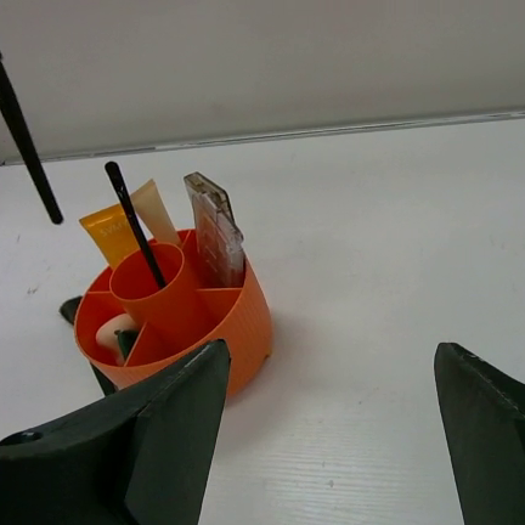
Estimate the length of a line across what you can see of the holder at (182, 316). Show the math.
Physical span ≈ 15.8 cm
Opposite edges: (80, 304), (268, 316)
Apparent span = √((268 - 80)² + (316 - 304)²) = 188 px
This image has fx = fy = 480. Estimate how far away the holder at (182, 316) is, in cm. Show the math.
Distance = focal length · physical span / apparent span = 480 · 15.8 / 188 = 40.3 cm
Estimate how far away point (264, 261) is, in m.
0.526
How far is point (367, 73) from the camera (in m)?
0.658
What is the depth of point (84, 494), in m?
0.068
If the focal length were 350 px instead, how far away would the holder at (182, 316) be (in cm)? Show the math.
Distance = focal length · physical span / apparent span = 350 · 15.8 / 188 = 29.4 cm
